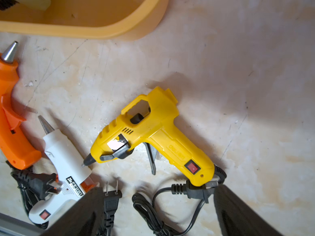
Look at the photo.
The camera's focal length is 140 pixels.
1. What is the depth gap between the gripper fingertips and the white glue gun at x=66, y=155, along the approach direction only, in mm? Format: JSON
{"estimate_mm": 77}
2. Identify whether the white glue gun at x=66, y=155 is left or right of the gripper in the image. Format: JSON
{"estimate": "left"}
